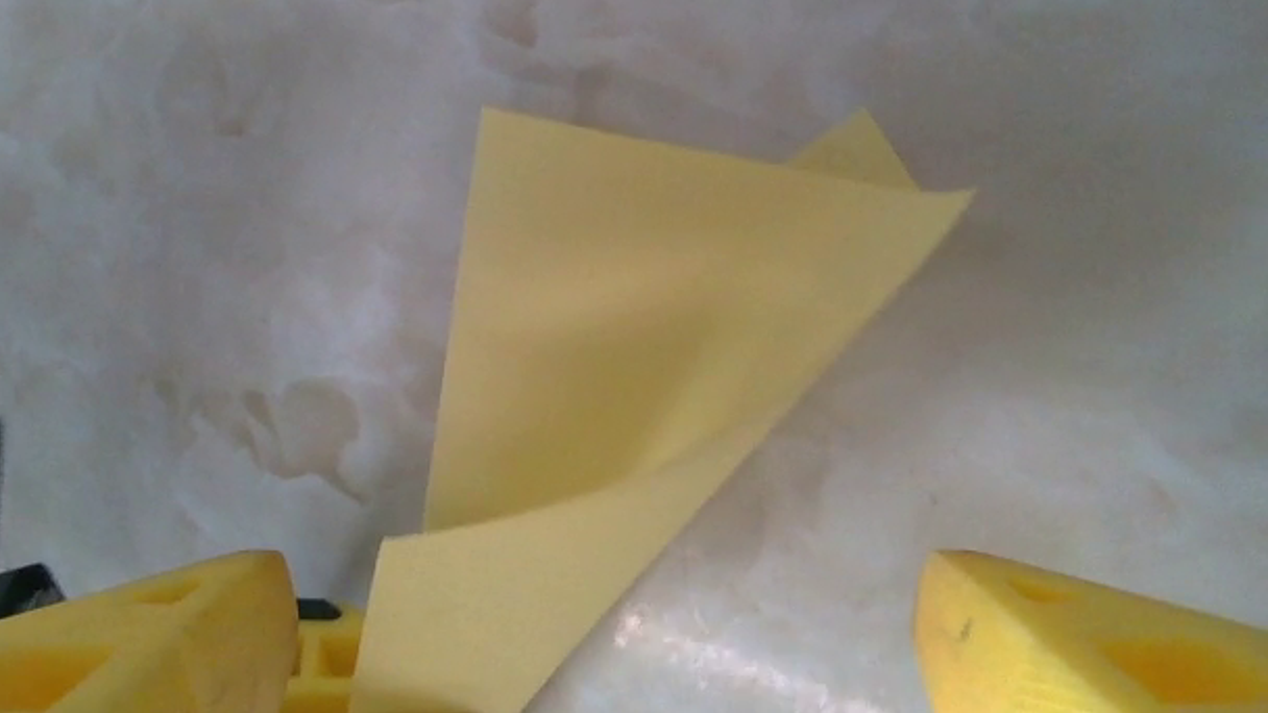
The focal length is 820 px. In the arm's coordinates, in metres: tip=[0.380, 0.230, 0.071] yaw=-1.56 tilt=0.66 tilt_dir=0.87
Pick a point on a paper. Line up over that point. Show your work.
Paper: pixel (657, 294)
Spot straight below the gripper: (770, 473)
Gap right in the picture ≈ -0.021 m
Gap up in the picture ≈ 0.031 m
Picture right, in the arm's axes = (cos(yaw), sin(yaw)) = (cos(-1.56), sin(-1.56)) = (0.011, -1.000)
Picture up, in the arm's axes = (-sin(yaw), cos(yaw)) = (1.000, 0.011)
Move = gap right * picture right + gap up * picture up = -0.021 * (0.011, -1.000) + 0.031 * (1.000, 0.011) = (0.031, 0.021) m
Target = tip + move = (0.380, 0.230) + (0.031, 0.021) = (0.411, 0.251) m
Length of the move = sqrt(0.031^2 + 0.021^2) = 0.037 m
Lined up to begin with (within 0.02 m)? 0.037 >= 0.02, so no
